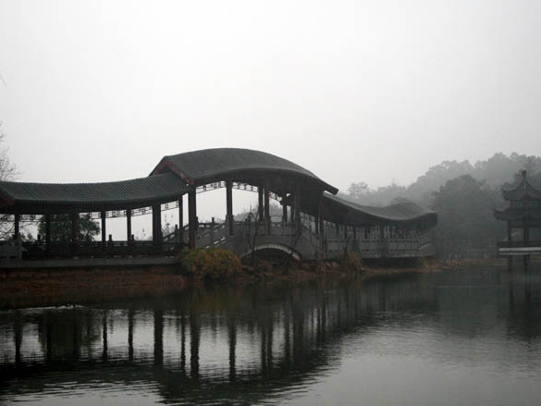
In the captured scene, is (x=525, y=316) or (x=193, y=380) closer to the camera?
(x=193, y=380)

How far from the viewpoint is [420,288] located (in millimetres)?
34847

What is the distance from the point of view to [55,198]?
109 feet

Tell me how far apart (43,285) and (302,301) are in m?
12.8

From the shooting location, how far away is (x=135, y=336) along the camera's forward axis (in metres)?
17.2

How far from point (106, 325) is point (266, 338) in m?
5.58

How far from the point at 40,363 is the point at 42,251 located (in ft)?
66.0

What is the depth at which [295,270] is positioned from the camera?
144 feet

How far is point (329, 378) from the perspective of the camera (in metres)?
12.0

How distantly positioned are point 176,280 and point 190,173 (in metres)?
7.23

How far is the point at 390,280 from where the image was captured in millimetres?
41605

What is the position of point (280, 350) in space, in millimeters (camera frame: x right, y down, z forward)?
(249, 3584, 15084)

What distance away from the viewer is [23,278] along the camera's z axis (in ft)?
98.5

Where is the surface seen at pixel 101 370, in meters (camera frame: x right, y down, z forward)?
(-3.55, 3.51, 13.06)

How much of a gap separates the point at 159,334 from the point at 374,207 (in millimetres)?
50040

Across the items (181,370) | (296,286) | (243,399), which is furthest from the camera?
(296,286)

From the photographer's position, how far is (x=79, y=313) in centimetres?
2186

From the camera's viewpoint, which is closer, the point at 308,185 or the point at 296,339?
the point at 296,339

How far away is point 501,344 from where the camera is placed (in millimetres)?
15324

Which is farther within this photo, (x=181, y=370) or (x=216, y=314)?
(x=216, y=314)

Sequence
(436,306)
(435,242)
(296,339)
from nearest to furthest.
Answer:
(296,339)
(436,306)
(435,242)

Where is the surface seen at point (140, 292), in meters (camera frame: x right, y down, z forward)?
(-6.40, 4.41, 30.53)

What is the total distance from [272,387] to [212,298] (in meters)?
16.6
